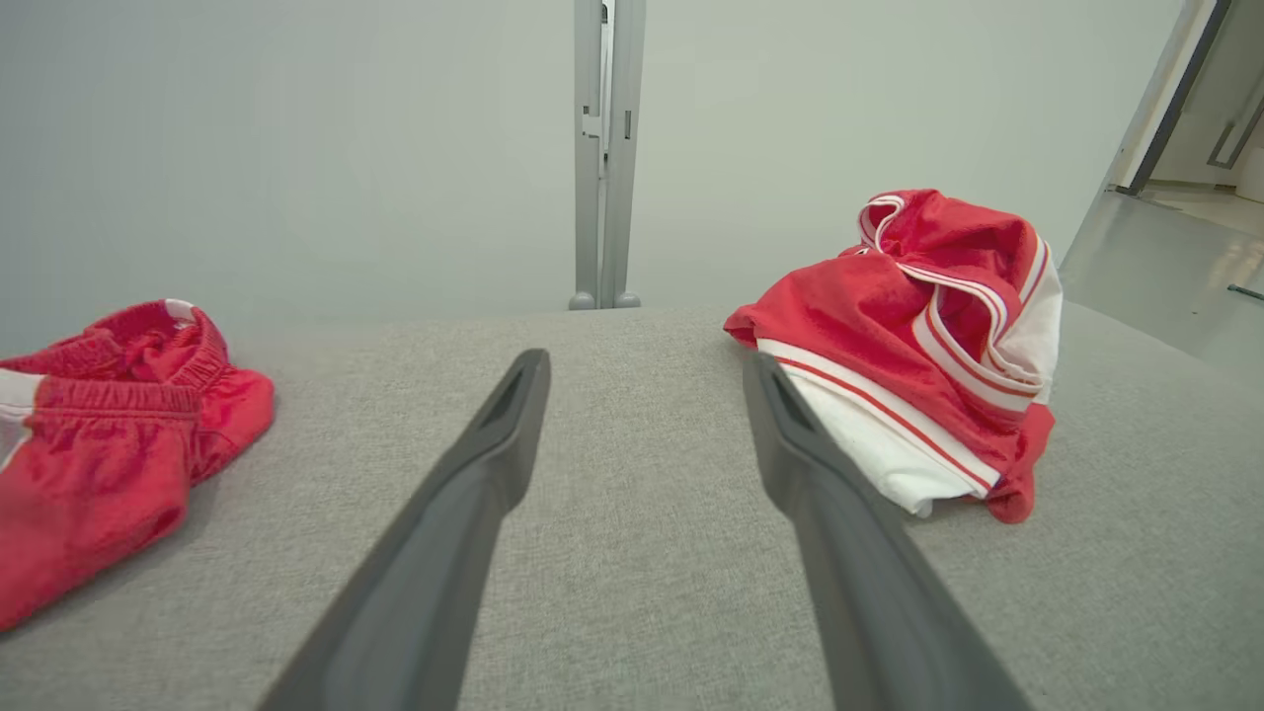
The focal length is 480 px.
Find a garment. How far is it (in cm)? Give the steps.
Pixel: (909, 335)
Edges: (849, 248), (1042, 452)
Size in the image = sqrt((1042 - 849)**2 + (452 - 248)**2) = 281 px
True size ~ 15.4 cm
Distance = focal length * true size / size in the image = 480 * 15.4 / 281 = 26.3 cm
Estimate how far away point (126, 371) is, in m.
0.26
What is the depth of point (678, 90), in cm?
62.4
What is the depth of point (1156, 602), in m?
0.21
